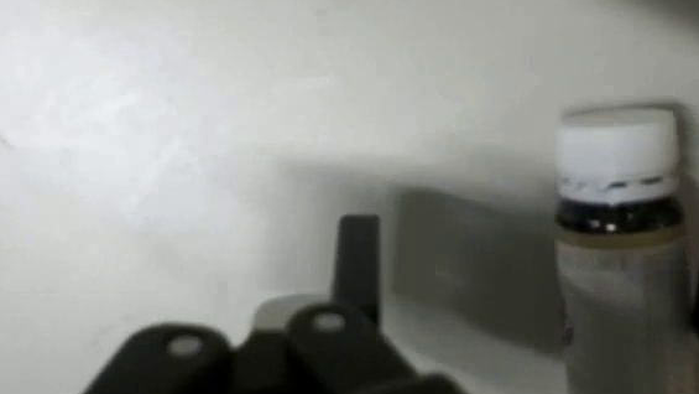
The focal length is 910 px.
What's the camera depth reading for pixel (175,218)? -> around 7.4 inches
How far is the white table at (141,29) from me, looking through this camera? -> around 7.1 inches
